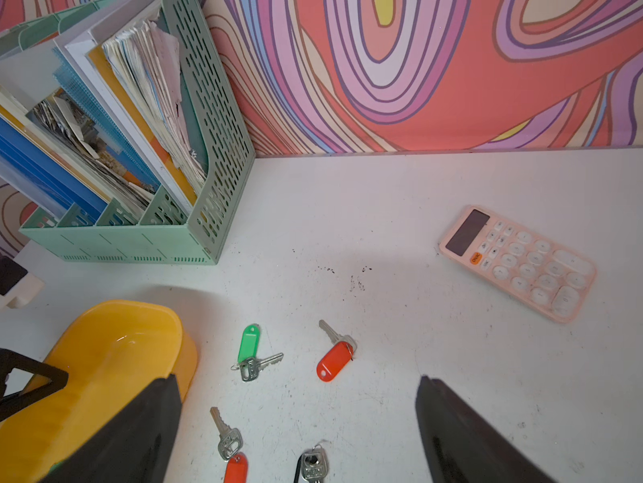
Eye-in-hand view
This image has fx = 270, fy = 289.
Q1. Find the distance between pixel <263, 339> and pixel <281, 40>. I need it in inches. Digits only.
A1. 16.6

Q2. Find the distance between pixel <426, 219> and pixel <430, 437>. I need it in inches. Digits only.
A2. 13.7

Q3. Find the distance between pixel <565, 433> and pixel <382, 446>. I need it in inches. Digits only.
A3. 6.2

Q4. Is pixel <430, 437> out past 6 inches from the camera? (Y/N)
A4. N

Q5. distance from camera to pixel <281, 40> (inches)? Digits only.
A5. 16.8

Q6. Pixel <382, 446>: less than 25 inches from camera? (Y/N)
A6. Y

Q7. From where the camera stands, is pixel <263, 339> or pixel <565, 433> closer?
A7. pixel <565, 433>

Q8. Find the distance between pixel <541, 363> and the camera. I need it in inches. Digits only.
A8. 11.2

